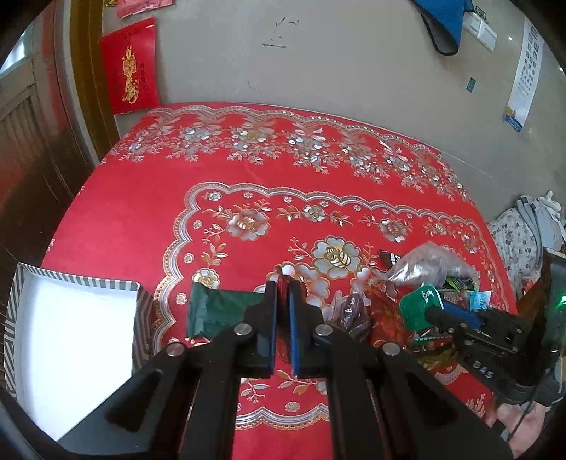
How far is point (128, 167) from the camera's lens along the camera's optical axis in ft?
0.911

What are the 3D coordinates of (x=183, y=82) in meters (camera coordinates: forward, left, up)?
(0.396, 0.237, 0.366)

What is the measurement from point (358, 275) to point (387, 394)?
7.37 inches

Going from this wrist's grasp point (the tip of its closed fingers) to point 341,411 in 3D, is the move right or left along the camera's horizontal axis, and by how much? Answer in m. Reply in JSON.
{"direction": "right", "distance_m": 0.017}

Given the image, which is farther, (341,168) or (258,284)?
(341,168)

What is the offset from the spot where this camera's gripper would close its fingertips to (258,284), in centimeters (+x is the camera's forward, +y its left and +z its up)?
(7.6, 2.1, -1.4)

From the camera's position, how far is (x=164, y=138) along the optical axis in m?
0.332

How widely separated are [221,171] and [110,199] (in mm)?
172

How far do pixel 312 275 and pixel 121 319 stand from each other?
0.200 m

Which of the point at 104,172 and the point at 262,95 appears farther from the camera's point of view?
the point at 262,95

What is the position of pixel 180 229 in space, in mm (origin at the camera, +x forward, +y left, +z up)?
(228, 114, 4)

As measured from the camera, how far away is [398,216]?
0.977 feet

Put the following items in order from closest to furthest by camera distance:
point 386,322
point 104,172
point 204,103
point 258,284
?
1. point 386,322
2. point 258,284
3. point 104,172
4. point 204,103

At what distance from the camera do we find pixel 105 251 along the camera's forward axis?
7.62 inches

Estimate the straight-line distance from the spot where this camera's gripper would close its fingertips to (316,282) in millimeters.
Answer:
96

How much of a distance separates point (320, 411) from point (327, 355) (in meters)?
0.135

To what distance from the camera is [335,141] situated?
39.7 cm

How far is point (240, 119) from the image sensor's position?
1.302 ft

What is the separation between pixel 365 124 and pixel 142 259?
563mm

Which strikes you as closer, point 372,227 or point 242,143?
point 372,227

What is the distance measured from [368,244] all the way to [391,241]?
4.1cm

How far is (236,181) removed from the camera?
0.286m

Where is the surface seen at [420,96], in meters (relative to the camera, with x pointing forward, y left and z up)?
(0.407, -0.377, 0.370)

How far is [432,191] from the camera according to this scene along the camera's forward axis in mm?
360

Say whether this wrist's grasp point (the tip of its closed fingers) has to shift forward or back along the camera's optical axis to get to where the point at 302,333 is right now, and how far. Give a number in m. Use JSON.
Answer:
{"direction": "back", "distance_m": 0.053}

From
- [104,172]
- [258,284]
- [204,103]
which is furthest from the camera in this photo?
[204,103]

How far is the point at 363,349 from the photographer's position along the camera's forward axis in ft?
0.232
